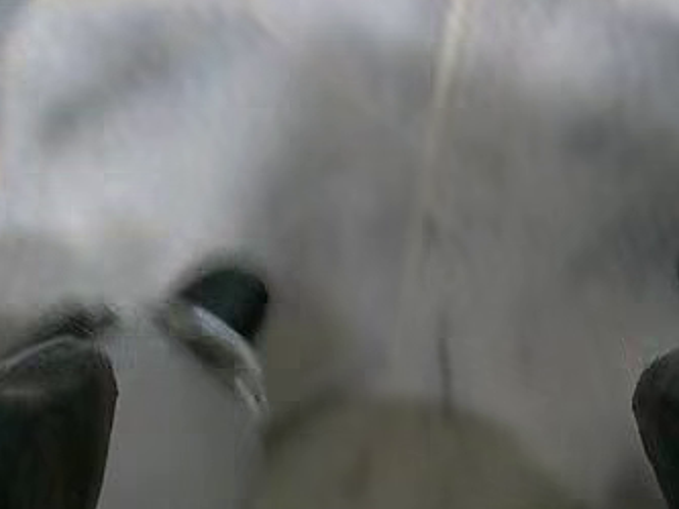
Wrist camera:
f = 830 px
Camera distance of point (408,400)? 61.8 centimetres
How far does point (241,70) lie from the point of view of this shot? 61.5 centimetres
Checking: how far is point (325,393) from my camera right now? 61.0 centimetres
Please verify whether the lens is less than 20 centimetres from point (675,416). yes
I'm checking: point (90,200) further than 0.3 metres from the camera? yes
